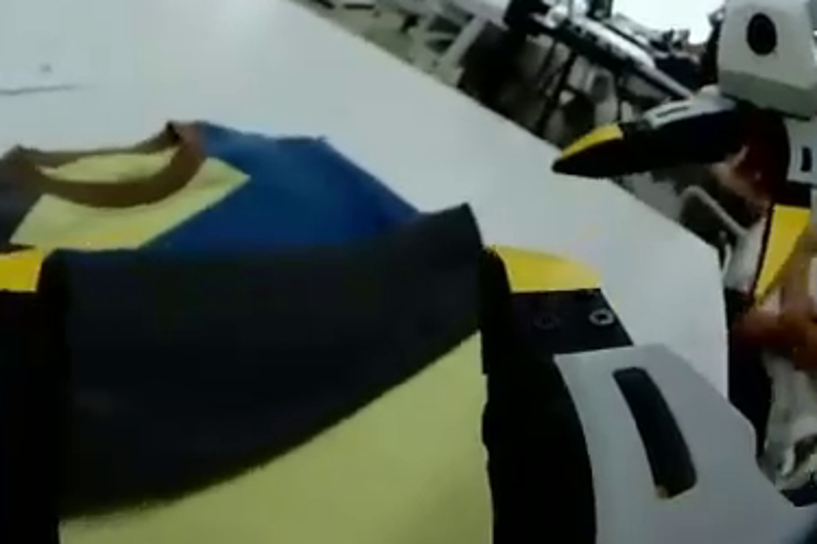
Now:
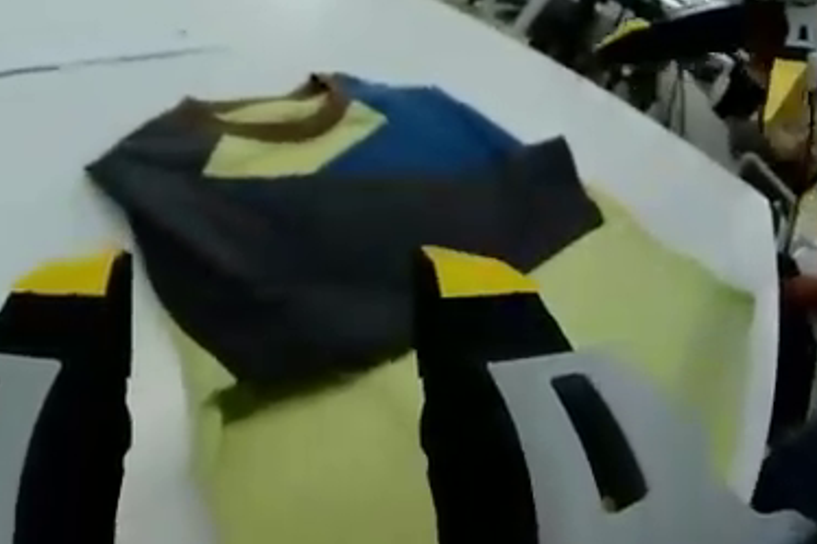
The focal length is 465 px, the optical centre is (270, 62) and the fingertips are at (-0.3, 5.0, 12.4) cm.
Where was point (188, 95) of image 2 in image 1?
[19, 142]
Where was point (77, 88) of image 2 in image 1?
out of view
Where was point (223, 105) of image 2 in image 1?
[57, 157]
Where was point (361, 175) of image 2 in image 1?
[203, 251]
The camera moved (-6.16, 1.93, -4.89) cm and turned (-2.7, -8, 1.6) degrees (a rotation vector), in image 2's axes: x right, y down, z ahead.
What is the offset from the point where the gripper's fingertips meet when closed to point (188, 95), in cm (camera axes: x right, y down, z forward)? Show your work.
In image 1: (19, 142)
Lens distortion: too large to triangulate
Depth ≈ 35.4 cm
Right of the camera = (x - centre x) · depth / focal length = (188 - 270) · 35.4 / 465 = -6.2 cm
Down from the camera = (y - centre y) · depth / focal length = (95 - 62) · 35.4 / 465 = 2.5 cm
Offset = (right, down, depth) - fingertips = (-6.2, 2.5, 35.4) - (-0.3, 5.0, 12.4) = (-5.9, -2.5, 23.0) cm
If I closed now, would that point be between the fingertips? no
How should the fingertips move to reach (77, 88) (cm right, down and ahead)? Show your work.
In image 1: out of view, so can't triangulate
Depth ≈ 33.2 cm
Right of the camera ≈ -14.7 cm
Down from the camera ≈ 2.0 cm
Offset = (right, down, depth) - fingertips = (-14.7, 2.0, 33.2) - (-0.3, 5.0, 12.4) = (-14.4, -3.0, 20.8) cm
If I closed now, would that point be between the fingertips? no
